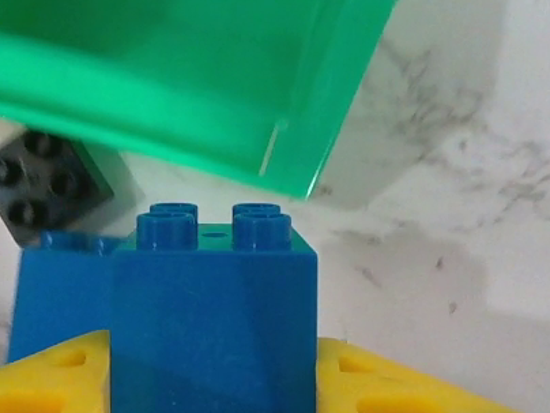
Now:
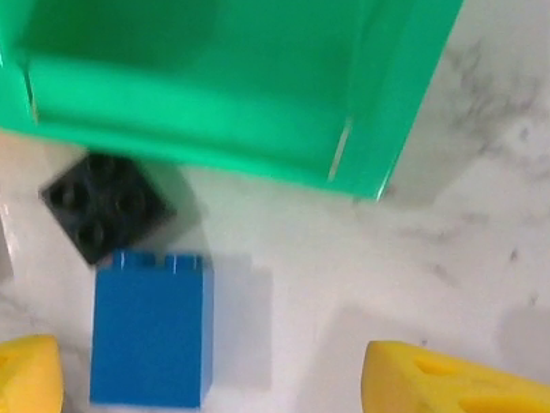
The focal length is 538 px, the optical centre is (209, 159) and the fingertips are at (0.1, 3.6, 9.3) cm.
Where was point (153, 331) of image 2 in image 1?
[72, 313]
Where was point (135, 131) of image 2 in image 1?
[71, 113]
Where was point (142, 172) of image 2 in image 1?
[78, 153]
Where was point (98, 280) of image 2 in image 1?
[24, 258]
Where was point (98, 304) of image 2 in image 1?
[23, 282]
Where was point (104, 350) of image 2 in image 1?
[26, 327]
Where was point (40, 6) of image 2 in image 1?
out of view
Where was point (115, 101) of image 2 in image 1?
[49, 80]
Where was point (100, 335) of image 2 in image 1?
[22, 312]
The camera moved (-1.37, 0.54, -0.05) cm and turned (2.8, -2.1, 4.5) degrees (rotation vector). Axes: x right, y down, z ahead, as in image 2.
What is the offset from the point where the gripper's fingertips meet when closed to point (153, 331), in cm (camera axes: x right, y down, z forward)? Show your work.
Match in image 1: (72, 313)
Lens distortion: small
Without the rotation = (72, 313) rotated by (-2.8, 2.1, -4.5) degrees = (104, 350)
Disparity in x = 104 - 153 = -49 px
Pixels from centre = 104 - 209 = -105 px
Depth = (focal length * move right - pixels from centre * move ahead) / disparity = (538 * (-1.37) - (-105) * (-0.05)) / (-49) = (-737.06 - 5.25) / (-49) = -742.31 / (-49) = 15.1 cm
Right of the camera = (x - centre x) * depth / focal length = (153 - 209) * 15.1 / 538 = -1.6 cm
Down from the camera = (y - centre y) * depth / focal length = (331 - 159) * 15.1 / 538 = 4.8 cm
From the fingertips = (right, down, depth) - fingertips = (-1.6, 4.8, 15.1) - (0.1, 3.6, 9.3) = (-1.7, 1.2, 5.8) cm
Would the fingertips close on that exact spot? no
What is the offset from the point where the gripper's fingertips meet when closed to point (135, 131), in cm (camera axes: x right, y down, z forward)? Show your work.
Match in image 1: (71, 113)
Lens distortion: small
Without the rotation = (71, 113) rotated by (-2.8, 2.1, -4.5) degrees = (90, 150)
Disparity in x = 90 - 135 = -45 px
Pixels from centre = 90 - 209 = -119 px
Depth = (focal length * move right - pixels from centre * move ahead) / disparity = (538 * (-1.37) - (-119) * (-0.05)) / (-45) = (-737.06 - 5.95) / (-45) = -743.01 / (-45) = 16.5 cm
Right of the camera = (x - centre x) * depth / focal length = (135 - 209) * 16.5 / 538 = -2.3 cm
Down from the camera = (y - centre y) * depth / focal length = (131 - 159) * 16.5 / 538 = -0.9 cm
From the fingertips = (right, down, depth) - fingertips = (-2.3, -0.9, 16.5) - (0.1, 3.6, 9.3) = (-2.4, -4.5, 7.2) cm
Would the fingertips close on that exact spot? no
